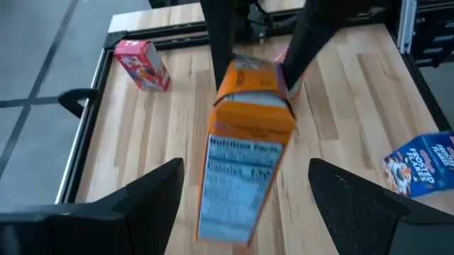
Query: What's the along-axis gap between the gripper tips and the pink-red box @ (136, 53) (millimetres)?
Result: 392 millimetres.
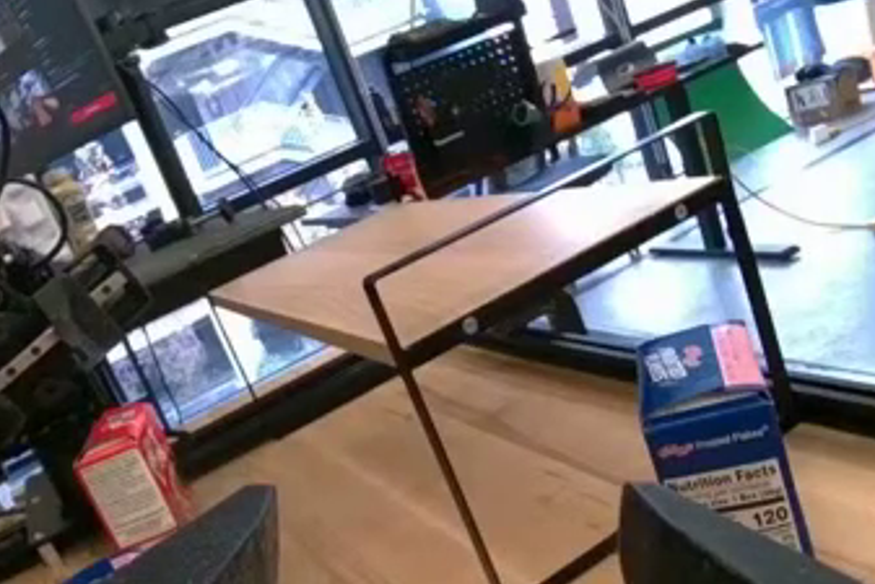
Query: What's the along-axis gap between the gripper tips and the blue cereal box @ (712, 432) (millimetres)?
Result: 151 millimetres.
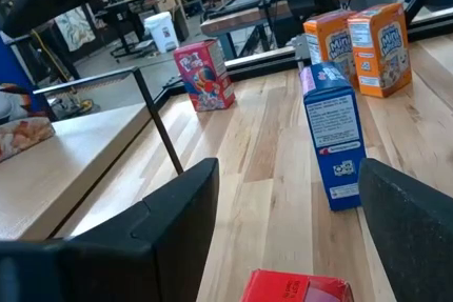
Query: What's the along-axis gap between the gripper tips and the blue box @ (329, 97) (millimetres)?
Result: 166 millimetres.
